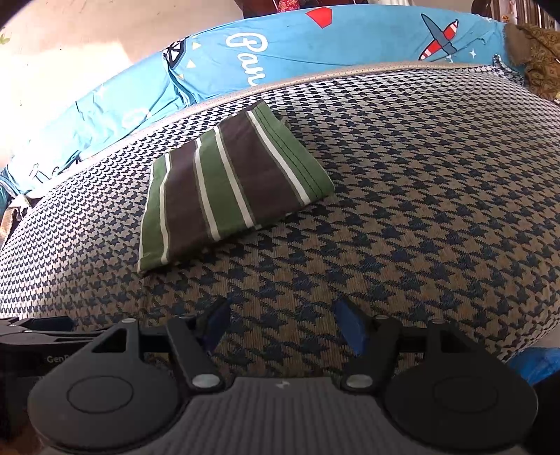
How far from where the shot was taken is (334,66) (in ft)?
1.49

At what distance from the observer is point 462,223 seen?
17.3 cm

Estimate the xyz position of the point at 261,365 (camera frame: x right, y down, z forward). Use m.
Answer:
(-0.013, 0.076, 0.148)

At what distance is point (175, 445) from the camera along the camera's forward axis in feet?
0.11

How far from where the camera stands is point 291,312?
0.16 metres

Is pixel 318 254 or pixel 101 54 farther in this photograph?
pixel 101 54

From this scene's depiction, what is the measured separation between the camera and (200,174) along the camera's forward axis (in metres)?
0.24

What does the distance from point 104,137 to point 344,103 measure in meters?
0.54

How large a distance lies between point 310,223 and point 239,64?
439 mm

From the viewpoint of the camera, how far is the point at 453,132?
0.26m

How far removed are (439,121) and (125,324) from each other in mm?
385

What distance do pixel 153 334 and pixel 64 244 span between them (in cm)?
37.8

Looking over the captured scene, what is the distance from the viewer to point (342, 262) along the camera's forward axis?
179 mm

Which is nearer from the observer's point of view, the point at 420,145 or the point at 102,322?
the point at 102,322

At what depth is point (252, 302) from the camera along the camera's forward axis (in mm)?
175

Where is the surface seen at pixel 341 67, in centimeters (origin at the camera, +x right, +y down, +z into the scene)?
(12.7, -37.2, 45.4)

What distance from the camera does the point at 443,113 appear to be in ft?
0.94

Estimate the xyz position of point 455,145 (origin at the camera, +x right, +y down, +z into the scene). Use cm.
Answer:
(20.3, -11.4, 23.9)

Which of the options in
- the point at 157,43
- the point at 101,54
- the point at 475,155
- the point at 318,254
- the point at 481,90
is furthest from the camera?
the point at 157,43

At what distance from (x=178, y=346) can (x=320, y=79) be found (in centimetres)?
53.0

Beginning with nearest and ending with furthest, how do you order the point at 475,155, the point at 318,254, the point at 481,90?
the point at 318,254
the point at 475,155
the point at 481,90

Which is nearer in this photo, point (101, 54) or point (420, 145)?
point (420, 145)

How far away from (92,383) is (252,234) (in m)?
0.18
